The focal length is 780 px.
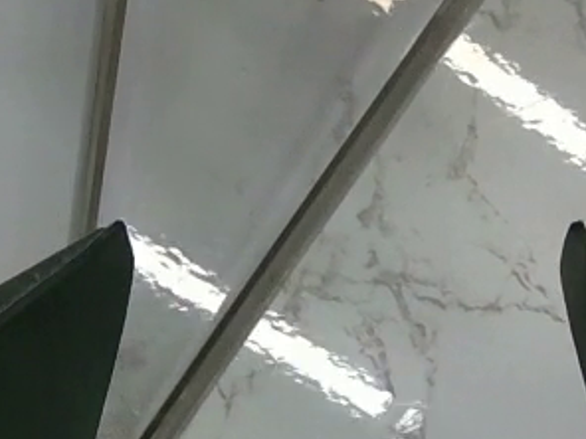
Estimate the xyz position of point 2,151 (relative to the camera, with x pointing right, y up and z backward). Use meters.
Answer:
(-0.074, 0.018, -0.203)

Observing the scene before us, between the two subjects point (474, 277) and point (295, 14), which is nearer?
point (295, 14)

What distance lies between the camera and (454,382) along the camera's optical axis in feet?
0.74

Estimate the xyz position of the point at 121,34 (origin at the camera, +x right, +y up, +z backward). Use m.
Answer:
(-0.043, 0.046, -0.194)

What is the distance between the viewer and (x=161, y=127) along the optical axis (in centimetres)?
20.2

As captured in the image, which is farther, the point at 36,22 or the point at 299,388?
the point at 299,388

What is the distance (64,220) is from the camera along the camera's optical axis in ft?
0.69

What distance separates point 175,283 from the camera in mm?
216

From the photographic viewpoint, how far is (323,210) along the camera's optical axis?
20.9 centimetres

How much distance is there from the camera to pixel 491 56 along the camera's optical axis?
196 millimetres

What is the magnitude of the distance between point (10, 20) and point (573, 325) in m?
0.15

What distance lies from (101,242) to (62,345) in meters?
0.02

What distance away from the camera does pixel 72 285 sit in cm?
12.4

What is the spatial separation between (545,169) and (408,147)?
0.125ft

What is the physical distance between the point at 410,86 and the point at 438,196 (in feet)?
0.10

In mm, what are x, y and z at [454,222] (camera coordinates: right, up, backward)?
(44, -1, -210)

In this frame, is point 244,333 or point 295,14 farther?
point 244,333

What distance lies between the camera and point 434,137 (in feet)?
0.66

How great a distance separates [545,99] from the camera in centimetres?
19.9

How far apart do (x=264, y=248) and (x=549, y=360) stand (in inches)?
3.52

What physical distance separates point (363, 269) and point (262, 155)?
0.139 ft
